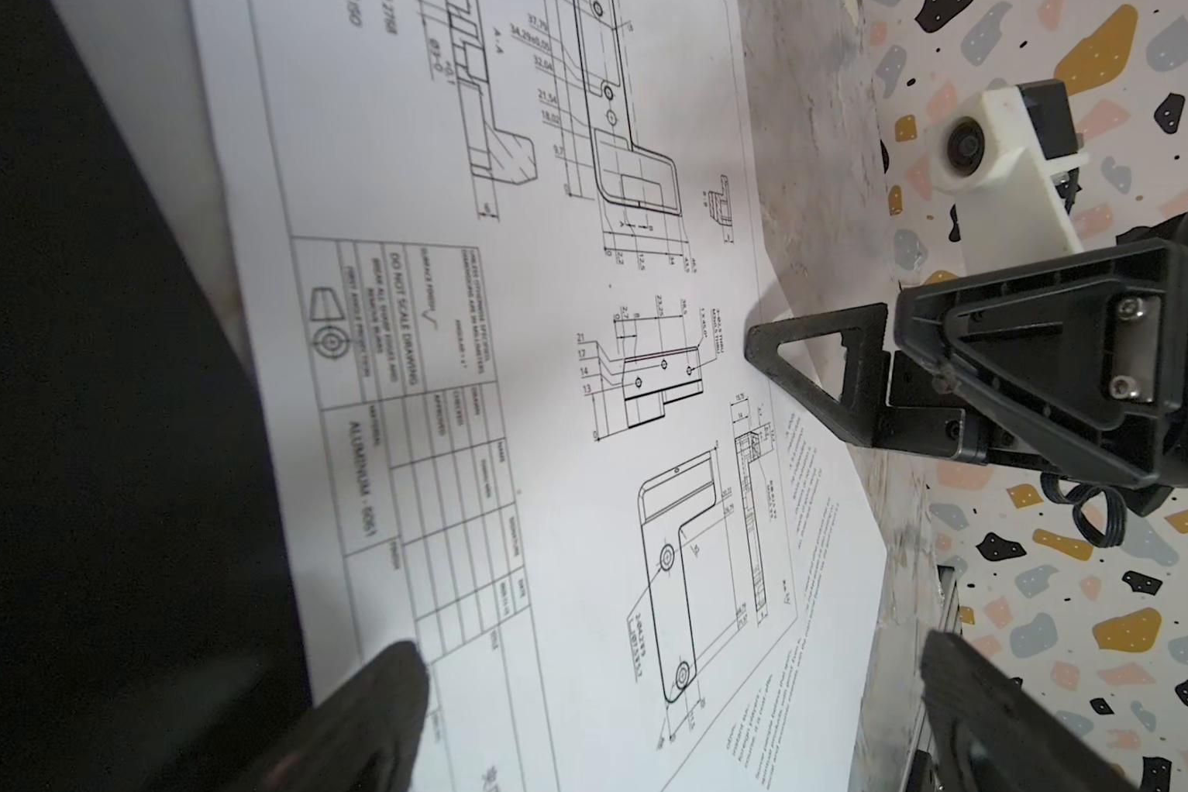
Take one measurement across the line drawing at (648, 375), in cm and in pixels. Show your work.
Actual size ≈ 3.7 cm
Opposite edges: (627, 308), (662, 417)
Size in the image = √((662 - 627)² + (417 - 308)²) = 114 px
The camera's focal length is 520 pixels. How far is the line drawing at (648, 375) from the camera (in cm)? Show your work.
Distance = focal length × actual size / size in the image = 520 × 3.7 / 114 = 16.9 cm
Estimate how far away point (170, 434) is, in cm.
8.0
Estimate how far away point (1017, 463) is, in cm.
20.0
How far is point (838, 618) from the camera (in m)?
0.302
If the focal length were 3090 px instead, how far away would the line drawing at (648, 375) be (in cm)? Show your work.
Distance = focal length × actual size / size in the image = 3090 × 3.7 / 114 = 100.3 cm
